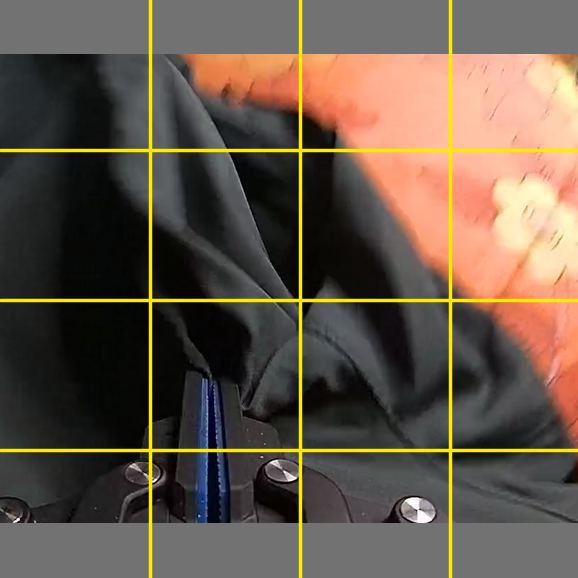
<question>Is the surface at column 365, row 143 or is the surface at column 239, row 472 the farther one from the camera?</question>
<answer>surface at column 365, row 143</answer>
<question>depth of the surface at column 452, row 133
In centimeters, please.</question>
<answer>22.2</answer>
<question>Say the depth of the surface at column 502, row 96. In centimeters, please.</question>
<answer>24.3</answer>
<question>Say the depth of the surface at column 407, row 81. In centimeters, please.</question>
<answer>23.7</answer>
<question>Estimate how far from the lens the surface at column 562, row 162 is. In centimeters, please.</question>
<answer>22.6</answer>
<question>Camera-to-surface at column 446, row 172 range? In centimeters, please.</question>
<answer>21.0</answer>
